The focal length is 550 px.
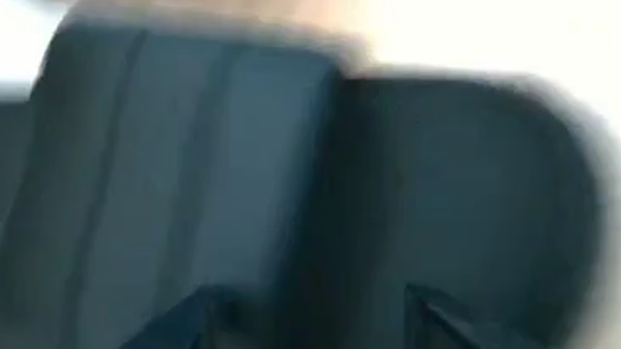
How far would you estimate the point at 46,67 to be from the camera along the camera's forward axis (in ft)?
0.55

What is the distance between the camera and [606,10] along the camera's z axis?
14.2 cm

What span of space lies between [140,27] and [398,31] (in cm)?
7.5

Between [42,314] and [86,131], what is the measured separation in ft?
0.18

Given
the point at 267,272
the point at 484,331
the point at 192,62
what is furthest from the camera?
the point at 192,62

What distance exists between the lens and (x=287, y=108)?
13.4 cm

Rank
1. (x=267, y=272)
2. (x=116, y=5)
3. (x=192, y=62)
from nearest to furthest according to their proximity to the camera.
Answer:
(x=267, y=272)
(x=192, y=62)
(x=116, y=5)

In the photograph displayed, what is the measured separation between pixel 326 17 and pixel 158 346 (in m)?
0.13

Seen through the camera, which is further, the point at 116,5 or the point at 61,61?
the point at 116,5

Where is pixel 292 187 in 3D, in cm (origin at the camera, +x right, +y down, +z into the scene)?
(-0.4, 0.3, 12.9)

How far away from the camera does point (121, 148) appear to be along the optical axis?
14.8 cm

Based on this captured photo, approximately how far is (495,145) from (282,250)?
2.19 inches

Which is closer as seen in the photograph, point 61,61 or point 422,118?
point 422,118

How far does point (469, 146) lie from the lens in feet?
0.44

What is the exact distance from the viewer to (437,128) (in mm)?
135

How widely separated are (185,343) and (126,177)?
80 mm

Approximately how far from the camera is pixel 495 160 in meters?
0.13

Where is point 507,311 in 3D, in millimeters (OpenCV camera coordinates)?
(44, 31, 123)

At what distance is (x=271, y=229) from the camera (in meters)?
0.13

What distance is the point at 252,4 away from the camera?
0.641ft

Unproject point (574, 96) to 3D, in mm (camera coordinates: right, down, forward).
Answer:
(64, -19, 139)

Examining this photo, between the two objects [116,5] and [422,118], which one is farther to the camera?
[116,5]

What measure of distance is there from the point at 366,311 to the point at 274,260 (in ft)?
0.08
